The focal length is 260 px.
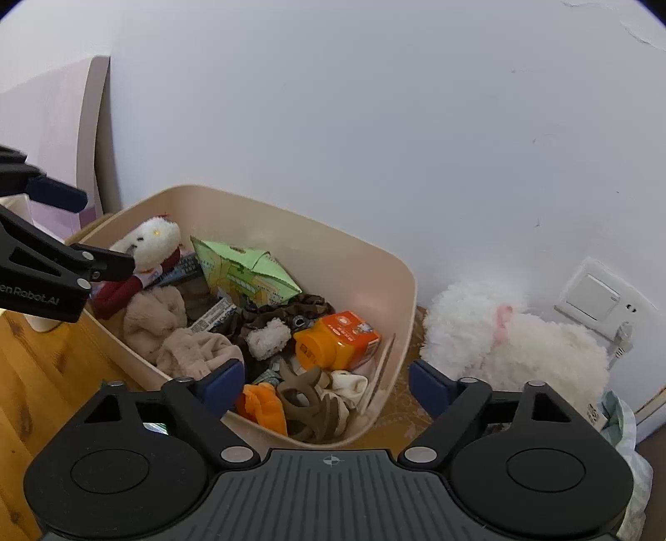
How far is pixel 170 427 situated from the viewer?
0.212 feet

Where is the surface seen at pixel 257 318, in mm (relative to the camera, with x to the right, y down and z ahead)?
(-66, 31, 216)

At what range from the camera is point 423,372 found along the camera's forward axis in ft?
0.351

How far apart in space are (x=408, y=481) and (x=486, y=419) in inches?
1.73

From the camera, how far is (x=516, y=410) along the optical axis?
6.2 cm

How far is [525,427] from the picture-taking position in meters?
0.050

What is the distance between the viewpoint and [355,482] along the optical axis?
42mm

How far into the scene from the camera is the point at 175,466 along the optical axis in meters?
0.040

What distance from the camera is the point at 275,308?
0.733 ft

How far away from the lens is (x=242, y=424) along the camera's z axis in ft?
0.380

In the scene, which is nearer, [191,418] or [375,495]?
[375,495]

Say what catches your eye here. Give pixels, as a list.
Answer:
- orange box (337,341)
- white plush cat (152,241)
- beige bin (410,282)
- orange cloth (262,406)

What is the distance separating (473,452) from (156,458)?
0.079 meters

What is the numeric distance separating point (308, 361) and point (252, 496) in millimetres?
182

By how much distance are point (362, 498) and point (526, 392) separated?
2.93 inches

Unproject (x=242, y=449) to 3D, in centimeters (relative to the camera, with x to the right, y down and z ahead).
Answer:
(-2.3, 4.1, 5.1)
